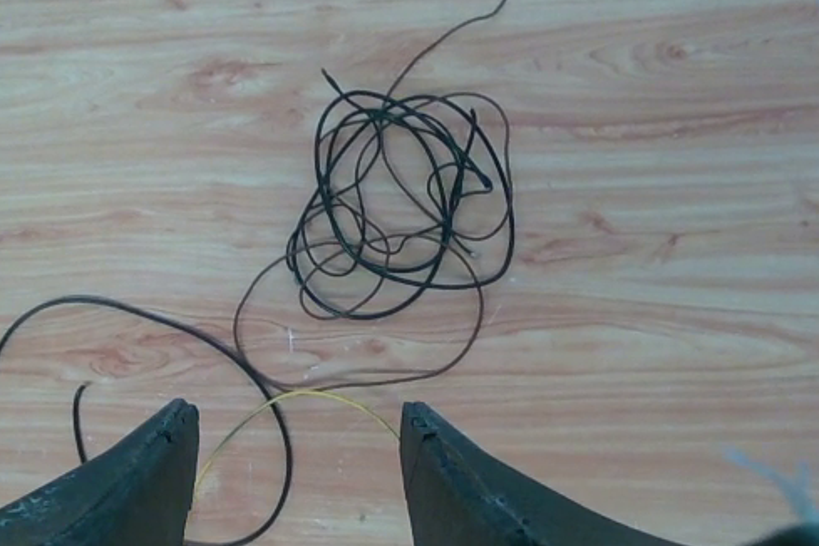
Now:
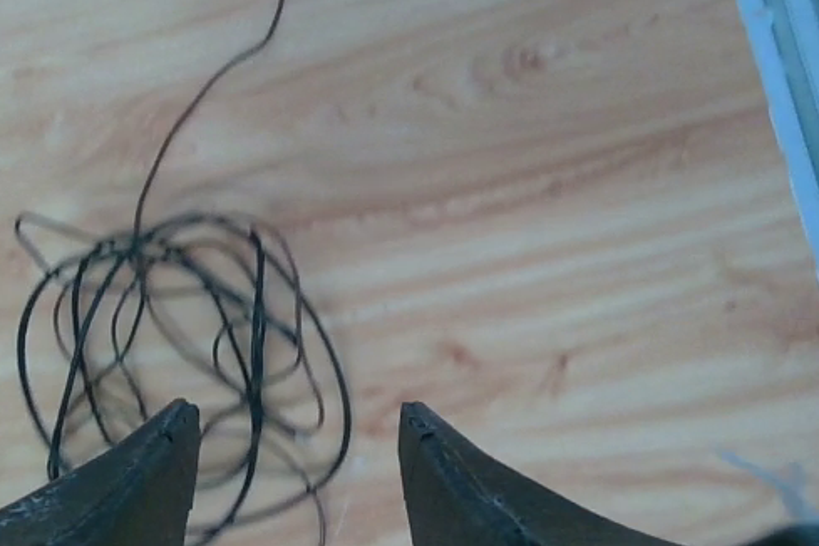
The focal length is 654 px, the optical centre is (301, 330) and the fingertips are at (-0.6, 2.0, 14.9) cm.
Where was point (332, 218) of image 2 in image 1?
[520, 124]
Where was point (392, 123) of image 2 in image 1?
[572, 75]
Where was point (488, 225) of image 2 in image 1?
[630, 146]
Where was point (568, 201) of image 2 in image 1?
[691, 140]
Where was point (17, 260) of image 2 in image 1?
[294, 114]
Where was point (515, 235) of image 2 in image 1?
[649, 155]
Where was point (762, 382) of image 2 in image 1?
out of view
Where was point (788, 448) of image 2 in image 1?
out of view
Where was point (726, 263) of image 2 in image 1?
[803, 196]
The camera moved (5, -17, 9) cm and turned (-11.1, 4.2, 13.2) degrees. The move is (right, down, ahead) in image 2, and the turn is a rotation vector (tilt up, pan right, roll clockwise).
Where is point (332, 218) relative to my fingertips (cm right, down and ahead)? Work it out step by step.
Match in image 1: (520, 124)
Lens distortion: small
Corrected for the turn = (520, 124) rotated by (11.1, -4.2, -13.2) degrees = (414, -64)
Shift in y = -64 - 218 = -282 px
Pixels from centre = -64 - 330 = -394 px
Depth = (focal length * move down - pixels from centre * move ahead) / shift = (654 * (-17) - (-394) * 9) / (-282) = (-11118 - (-3546)) / (-282) = -7572 / (-282) = 26.9 cm
Right of the camera = (x - centre x) * depth / focal length = (332 - 301) * 26.9 / 654 = 1.3 cm
Down from the camera = (y - centre y) * depth / focal length = (218 - 330) * 26.9 / 654 = -4.6 cm
Offset = (right, down, depth) - fingertips = (1.3, -4.6, 26.9) - (-0.6, 2.0, 14.9) = (1.9, -6.6, 12.0) cm
Between the fingers? no
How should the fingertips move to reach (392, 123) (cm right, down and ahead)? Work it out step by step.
Match in image 1: (572, 75)
Lens distortion: small
Corrected for the turn = (572, 75) rotated by (11.1, -4.2, -13.2) degrees = (459, -132)
Shift in y = -132 - 123 = -255 px
Pixels from centre = -132 - 330 = -462 px
Depth = (focal length * move down - pixels from centre * move ahead) / shift = (654 * (-17) - (-462) * 9) / (-255) = (-11118 - (-4158)) / (-255) = -6960 / (-255) = 27.3 cm
Right of the camera = (x - centre x) * depth / focal length = (392 - 301) * 27.3 / 654 = 3.8 cm
Down from the camera = (y - centre y) * depth / focal length = (123 - 330) * 27.3 / 654 = -8.6 cm
Offset = (right, down, depth) - fingertips = (3.8, -8.6, 27.3) - (-0.6, 2.0, 14.9) = (4.4, -10.6, 12.4) cm
Between the fingers? no
